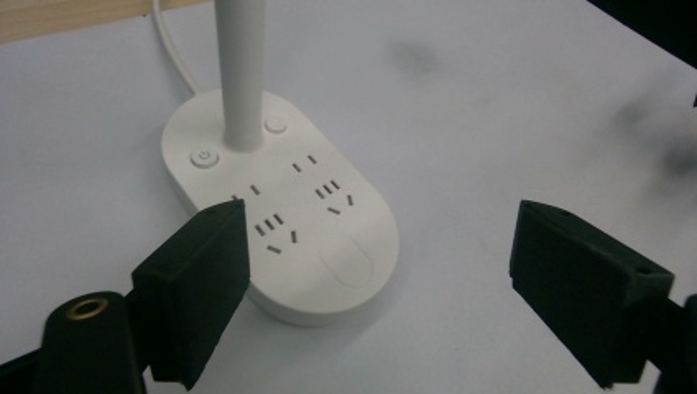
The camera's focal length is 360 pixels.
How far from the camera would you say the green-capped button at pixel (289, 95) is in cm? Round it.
Not visible
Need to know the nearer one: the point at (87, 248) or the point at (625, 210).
The point at (87, 248)
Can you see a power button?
Yes
